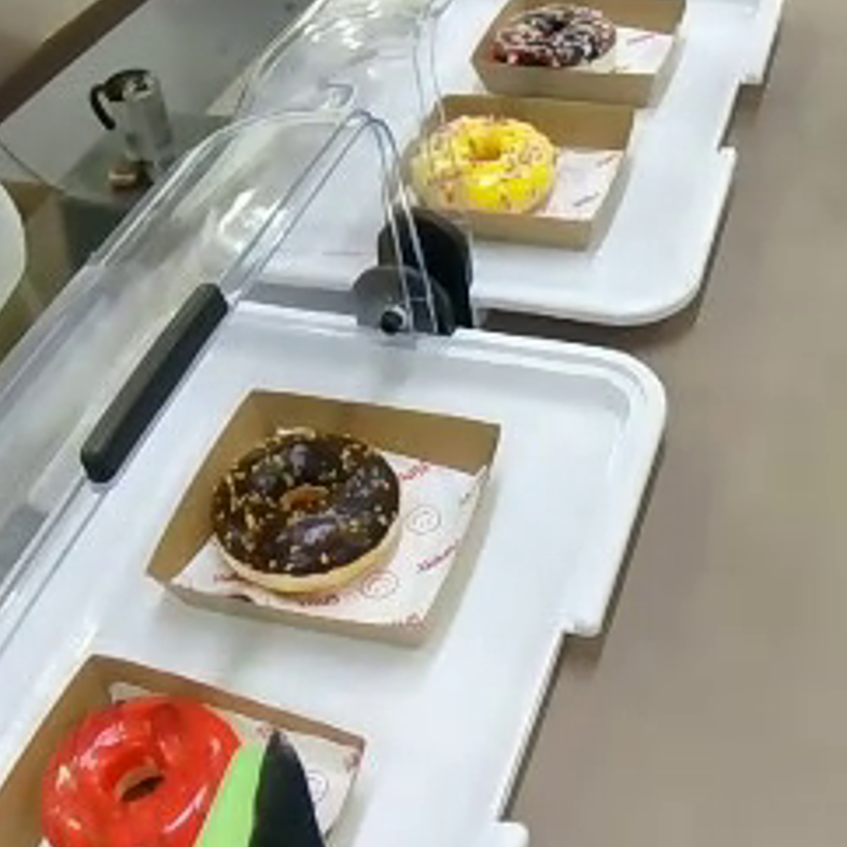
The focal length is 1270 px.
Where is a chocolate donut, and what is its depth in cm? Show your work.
Position in the image: (565, 36)
Edge pixels: (495, 36), (614, 36)
Span in pixels = 614 - 495 = 119 px
Physical span ≈ 9.2 cm
Depth = focal length · physical span / span in pixels = 1270 · 9.2 / 119 = 98.2 cm
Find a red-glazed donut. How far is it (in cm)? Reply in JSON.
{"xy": [131, 789], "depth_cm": 48.9}
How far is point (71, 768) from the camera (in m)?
0.49
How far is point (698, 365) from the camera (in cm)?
72.8
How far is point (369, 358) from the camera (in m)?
0.70
